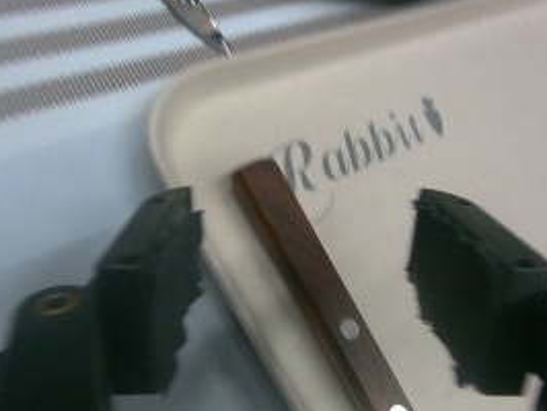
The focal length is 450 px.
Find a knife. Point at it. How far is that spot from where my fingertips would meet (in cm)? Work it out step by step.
Where the fingertips would meet: pixel (303, 216), depth ≈ 11.2 cm
Knife: pixel (262, 190), depth ≈ 14.9 cm
Forward = object depth − fingertip depth = 14.9 − 11.2 = 3.7 cm
Right of the fingertips ≈ -1.0 cm
Down from the fingertips ≈ -0.8 cm
Straight-line distance = √(forward² + right² + down²) = √(3.7² + (-1.0)² + (-0.8)²) = 3.9 cm
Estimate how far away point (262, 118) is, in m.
0.171
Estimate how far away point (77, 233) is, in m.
0.136
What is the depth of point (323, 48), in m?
0.188
